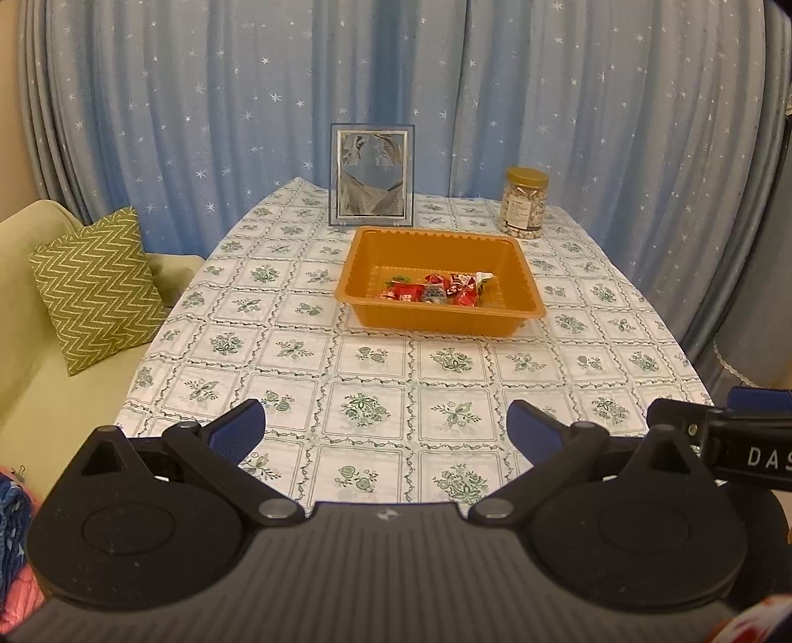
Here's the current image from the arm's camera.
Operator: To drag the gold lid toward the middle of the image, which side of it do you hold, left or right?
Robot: left
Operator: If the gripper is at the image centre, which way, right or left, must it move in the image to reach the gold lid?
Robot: right
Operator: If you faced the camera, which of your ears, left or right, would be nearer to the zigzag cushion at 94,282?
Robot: right
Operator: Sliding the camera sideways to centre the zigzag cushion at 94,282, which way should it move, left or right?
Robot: left
